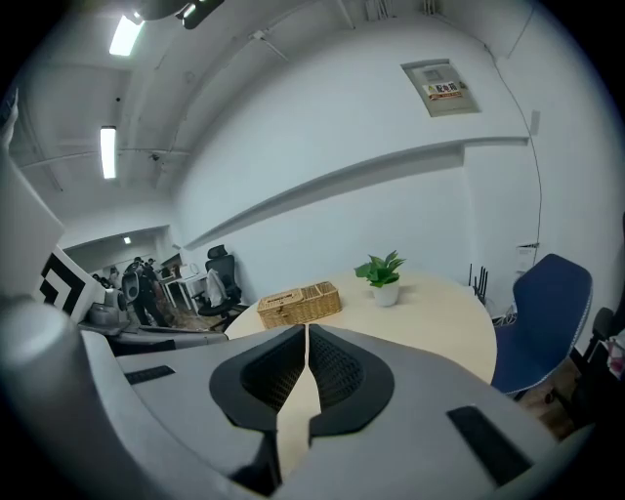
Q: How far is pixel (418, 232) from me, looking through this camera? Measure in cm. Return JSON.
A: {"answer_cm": 102.3}
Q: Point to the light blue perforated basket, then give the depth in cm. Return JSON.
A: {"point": null, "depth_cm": null}
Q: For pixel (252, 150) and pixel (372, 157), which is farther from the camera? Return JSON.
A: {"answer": "pixel (252, 150)"}
